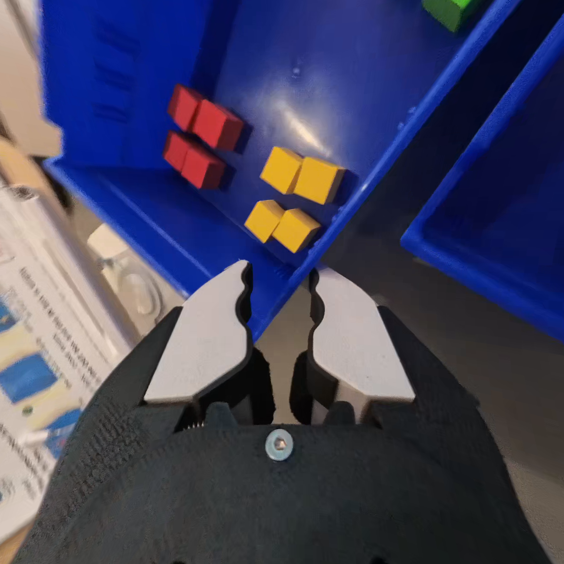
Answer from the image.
Which is closest to the camera between the yellow cubes @ x=283, y=171 and the point at x=400, y=137?
the point at x=400, y=137
Which is closest to the camera between the point at x=76, y=108 and the point at x=218, y=327?
the point at x=218, y=327
Which is closest to the camera between the point at x=207, y=48 and the point at x=167, y=295?
the point at x=207, y=48
Which is closest to the camera between the point at x=260, y=460 and the point at x=192, y=242?
the point at x=260, y=460
